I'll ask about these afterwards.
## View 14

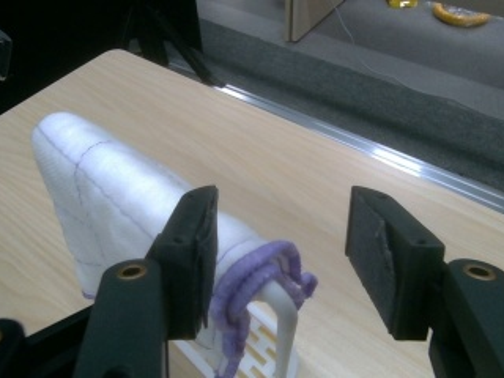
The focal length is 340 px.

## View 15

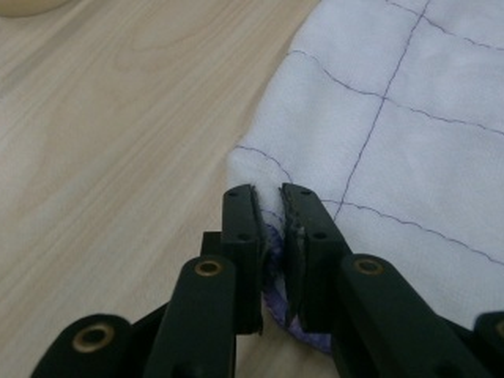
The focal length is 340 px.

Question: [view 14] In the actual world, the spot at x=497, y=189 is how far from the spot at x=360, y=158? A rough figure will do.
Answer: Roughly 97 centimetres.

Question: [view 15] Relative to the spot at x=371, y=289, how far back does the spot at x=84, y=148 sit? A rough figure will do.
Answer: Roughly 7 centimetres.

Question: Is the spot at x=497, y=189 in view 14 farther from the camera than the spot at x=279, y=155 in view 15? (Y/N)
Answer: Y.

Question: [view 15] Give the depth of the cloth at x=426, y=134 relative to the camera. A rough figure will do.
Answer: Roughly 12 centimetres.

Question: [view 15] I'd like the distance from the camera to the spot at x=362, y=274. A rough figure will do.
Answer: Roughly 7 centimetres.

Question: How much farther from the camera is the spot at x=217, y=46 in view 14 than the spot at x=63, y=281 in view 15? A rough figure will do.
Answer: 159 centimetres.

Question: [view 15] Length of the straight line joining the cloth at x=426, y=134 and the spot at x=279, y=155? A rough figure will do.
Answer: Roughly 5 centimetres.

